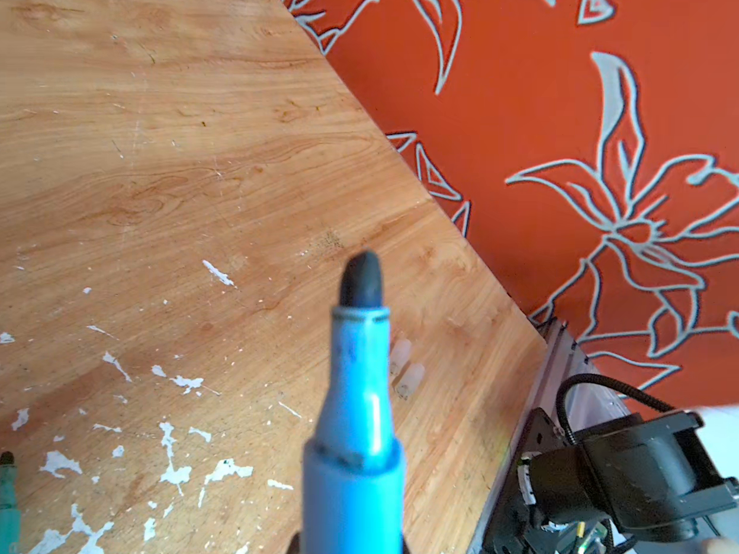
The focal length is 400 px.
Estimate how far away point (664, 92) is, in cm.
46.6
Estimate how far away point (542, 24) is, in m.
0.502
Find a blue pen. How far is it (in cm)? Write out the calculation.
Pixel: (354, 453)
Opposite edges: (302, 470), (404, 473)
Size in the image = sqrt((404 - 302)**2 + (473 - 470)**2) = 102 px
Physical size ~ 1.5 cm
Distance from the camera = focal length * physical size / size in the image = 400 * 1.5 / 102 = 5.9 cm
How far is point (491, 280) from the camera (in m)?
0.564
